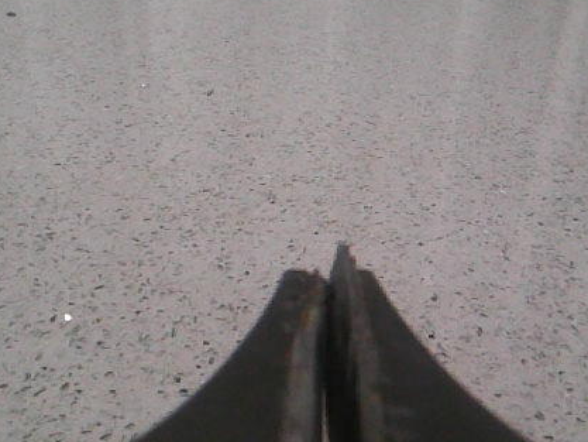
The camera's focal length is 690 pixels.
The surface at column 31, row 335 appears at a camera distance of 21.6 cm.
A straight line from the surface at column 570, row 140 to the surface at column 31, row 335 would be 27.6 cm long.
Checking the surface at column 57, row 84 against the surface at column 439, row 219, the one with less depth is the surface at column 439, row 219.
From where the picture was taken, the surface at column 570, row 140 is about 35.8 cm away.
